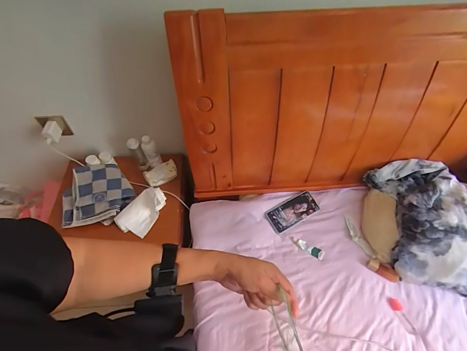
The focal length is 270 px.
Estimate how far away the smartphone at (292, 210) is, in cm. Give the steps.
Opposite edges: (270, 224), (314, 198)
True span parallel to the image plane ≈ 15.8 cm
Span in pixels = √((314 - 270)² + (224 - 198)²) = 51 px
Depth = focal length · true span / span in pixels = 270 · 15.8 / 51 = 83.6 cm
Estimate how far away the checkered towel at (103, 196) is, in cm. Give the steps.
Opposite edges: (62, 195), (136, 195)
True span parallel to the image plane ≈ 23.9 cm
Span in pixels = 136 - 62 = 74 px
Depth = focal length · true span / span in pixels = 270 · 23.9 / 74 = 87.2 cm
